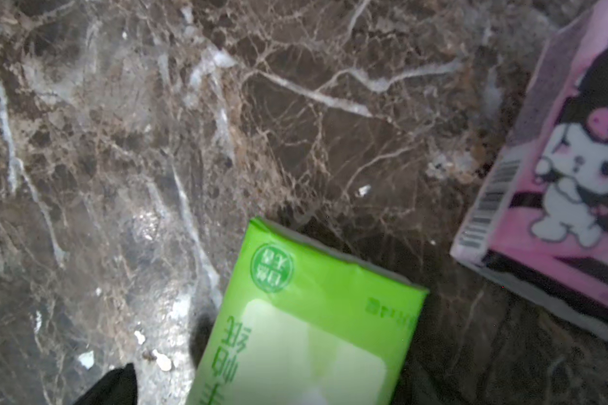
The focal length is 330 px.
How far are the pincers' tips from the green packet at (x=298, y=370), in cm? 1.5 centimeters.
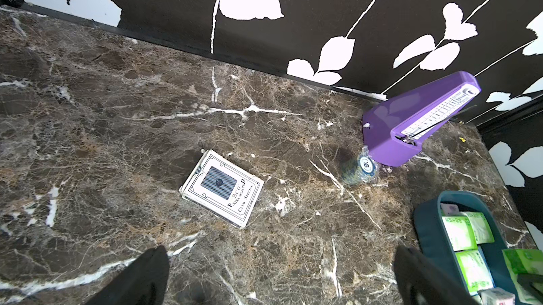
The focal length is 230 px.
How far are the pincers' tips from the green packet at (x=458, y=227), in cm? 43.2 centimeters.
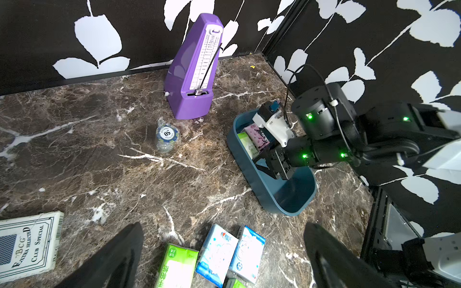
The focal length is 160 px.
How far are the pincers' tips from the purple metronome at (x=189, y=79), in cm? 29.9 centimeters.
